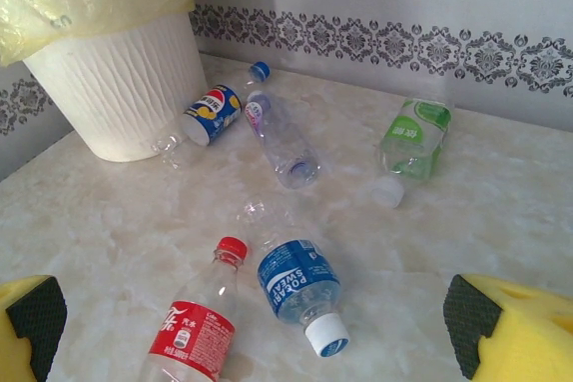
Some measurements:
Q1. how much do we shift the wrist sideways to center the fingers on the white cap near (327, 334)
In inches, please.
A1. right: 2.3

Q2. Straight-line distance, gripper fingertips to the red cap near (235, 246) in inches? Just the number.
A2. 12.0

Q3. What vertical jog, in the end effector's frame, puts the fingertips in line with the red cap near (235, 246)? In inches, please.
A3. down: 7.4

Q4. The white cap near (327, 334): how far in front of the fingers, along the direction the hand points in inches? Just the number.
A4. 5.6

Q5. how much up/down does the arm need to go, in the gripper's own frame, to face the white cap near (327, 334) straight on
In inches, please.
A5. down: 7.6

